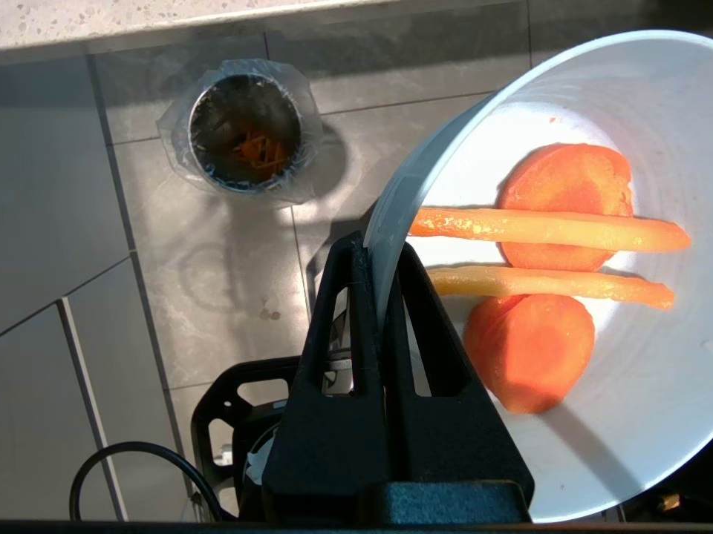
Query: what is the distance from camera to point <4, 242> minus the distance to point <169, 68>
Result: Something like -17.7 inches.
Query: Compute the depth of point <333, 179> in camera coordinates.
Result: Close to 44.0 inches.
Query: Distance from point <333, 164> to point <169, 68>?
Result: Around 15.9 inches.
